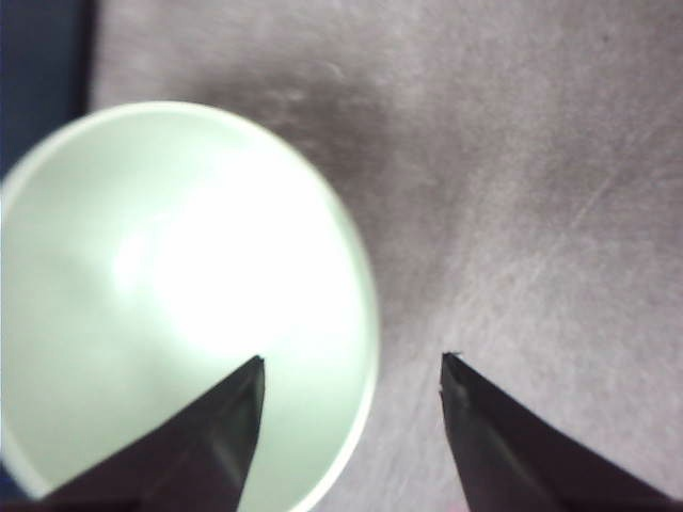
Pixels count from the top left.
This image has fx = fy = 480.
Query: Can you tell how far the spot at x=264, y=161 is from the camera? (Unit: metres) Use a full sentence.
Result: In camera coordinates, the spot at x=264, y=161 has a depth of 0.158 metres.
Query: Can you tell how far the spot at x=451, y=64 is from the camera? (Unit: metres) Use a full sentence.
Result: In camera coordinates, the spot at x=451, y=64 has a depth of 0.177 metres.
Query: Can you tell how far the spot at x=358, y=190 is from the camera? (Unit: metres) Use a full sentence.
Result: In camera coordinates, the spot at x=358, y=190 has a depth of 0.186 metres.
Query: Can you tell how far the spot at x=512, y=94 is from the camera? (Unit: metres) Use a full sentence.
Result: In camera coordinates, the spot at x=512, y=94 has a depth of 0.173 metres.
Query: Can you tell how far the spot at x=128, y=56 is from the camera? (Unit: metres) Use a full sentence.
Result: In camera coordinates, the spot at x=128, y=56 has a depth of 0.201 metres.
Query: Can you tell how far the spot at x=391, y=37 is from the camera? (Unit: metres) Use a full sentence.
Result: In camera coordinates, the spot at x=391, y=37 has a depth of 0.180 metres.
